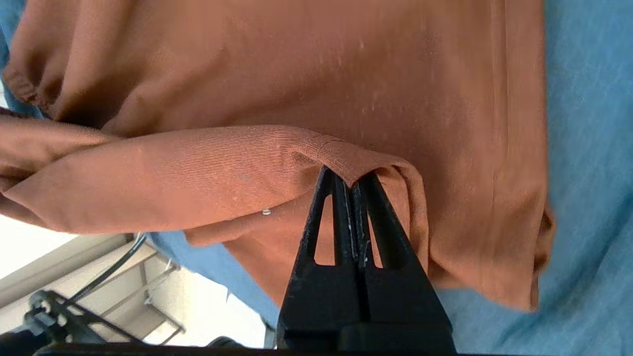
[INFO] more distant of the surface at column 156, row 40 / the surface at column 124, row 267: surface at column 124, row 267
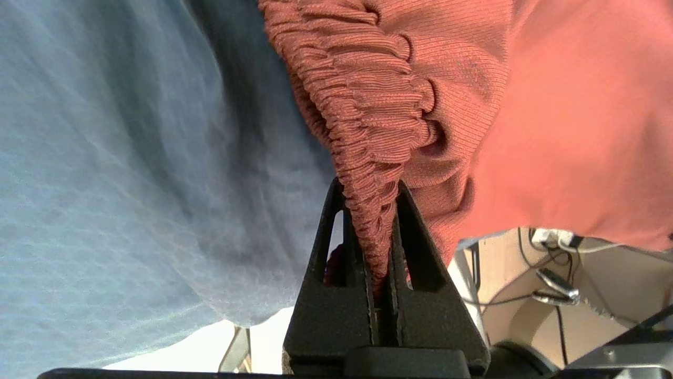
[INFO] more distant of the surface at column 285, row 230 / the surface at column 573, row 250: surface at column 573, row 250
